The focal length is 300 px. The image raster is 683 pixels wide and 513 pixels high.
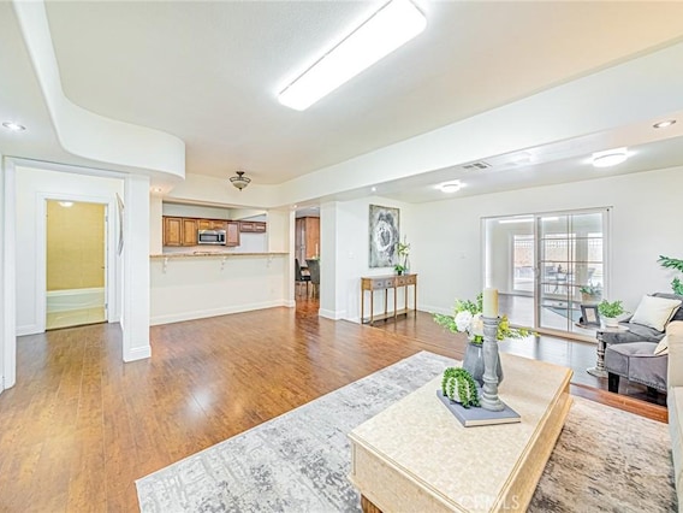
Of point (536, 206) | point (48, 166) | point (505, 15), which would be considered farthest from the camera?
point (536, 206)

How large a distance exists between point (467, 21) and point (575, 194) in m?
4.56

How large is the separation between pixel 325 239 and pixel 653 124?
14.5ft

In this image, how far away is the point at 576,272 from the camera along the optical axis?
5.06 meters

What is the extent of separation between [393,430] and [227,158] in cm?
397

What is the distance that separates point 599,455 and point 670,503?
13.5 inches

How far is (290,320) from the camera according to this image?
17.4 feet

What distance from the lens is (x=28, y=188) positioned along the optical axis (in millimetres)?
4394

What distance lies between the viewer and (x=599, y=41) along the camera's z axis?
1825 millimetres

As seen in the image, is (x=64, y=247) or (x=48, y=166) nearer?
(x=48, y=166)

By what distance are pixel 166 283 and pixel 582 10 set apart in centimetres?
574

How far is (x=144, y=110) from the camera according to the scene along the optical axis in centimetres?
271

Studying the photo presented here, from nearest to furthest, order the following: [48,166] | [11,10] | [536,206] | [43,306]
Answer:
[11,10] < [48,166] < [43,306] < [536,206]

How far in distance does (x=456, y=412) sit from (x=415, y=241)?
19.0 feet

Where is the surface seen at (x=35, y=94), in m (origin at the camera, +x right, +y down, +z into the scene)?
(-1.74, -0.92, 1.68)

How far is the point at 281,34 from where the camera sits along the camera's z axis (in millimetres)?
1757

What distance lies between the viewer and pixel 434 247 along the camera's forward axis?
6761mm

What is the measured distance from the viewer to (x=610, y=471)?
1677mm

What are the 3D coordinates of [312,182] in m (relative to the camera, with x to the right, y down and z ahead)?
(-0.50, -1.24, 4.98)

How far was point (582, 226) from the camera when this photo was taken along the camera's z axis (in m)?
4.98

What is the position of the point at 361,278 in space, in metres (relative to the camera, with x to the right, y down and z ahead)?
(0.38, 0.43, 5.73)

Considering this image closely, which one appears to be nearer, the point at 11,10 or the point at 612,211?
the point at 11,10
